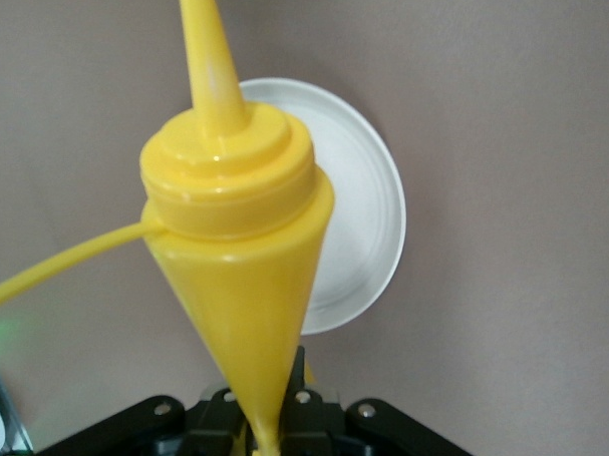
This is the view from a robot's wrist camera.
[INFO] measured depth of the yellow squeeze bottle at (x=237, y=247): 8.3 centimeters.
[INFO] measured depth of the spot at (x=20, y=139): 38.1 centimeters.
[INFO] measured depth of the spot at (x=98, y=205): 37.5 centimeters.
